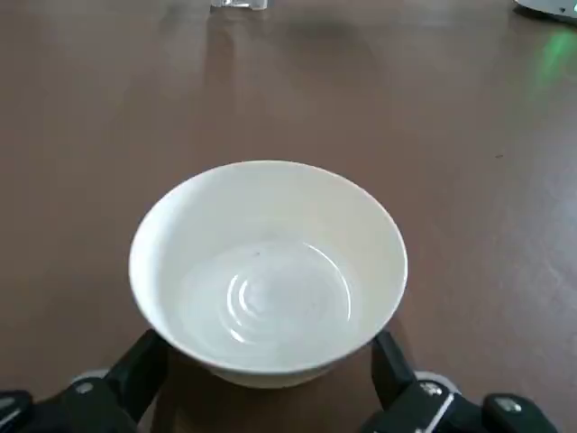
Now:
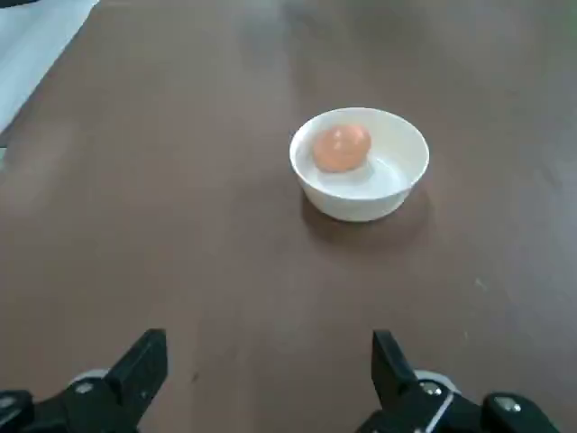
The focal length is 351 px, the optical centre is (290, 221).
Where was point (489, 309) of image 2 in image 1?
out of view
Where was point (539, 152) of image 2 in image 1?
[564, 253]
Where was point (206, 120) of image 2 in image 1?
[45, 166]
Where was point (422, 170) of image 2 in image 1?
[396, 302]
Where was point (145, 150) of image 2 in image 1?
out of view
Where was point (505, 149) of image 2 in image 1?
[513, 245]
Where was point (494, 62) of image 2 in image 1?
[473, 120]
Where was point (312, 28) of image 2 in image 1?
[242, 60]
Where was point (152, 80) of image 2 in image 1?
out of view
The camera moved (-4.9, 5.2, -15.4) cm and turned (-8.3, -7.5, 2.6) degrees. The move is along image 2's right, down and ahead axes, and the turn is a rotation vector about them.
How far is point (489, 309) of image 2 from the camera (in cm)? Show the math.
In image 1: out of view, so can't triangulate
Depth: about 26.1 cm
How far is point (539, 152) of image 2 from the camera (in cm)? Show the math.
In image 1: (564, 253)
Lens distortion: small
With the camera's turn undone = (564, 253) rotated by (8.3, 7.5, -2.6) degrees = (647, 188)
Disparity in x = 647 - 539 = 108 px
Pixels from centre = 647 - 290 = 357 px
Depth = (focal length * move right - pixels from centre * move ahead) / disparity = (351 * (-4.9) - 357 * (-15.4)) / 108 = (-1719.9 - (-5497.8)) / 108 = 3777.9 / 108 = 35.0 cm
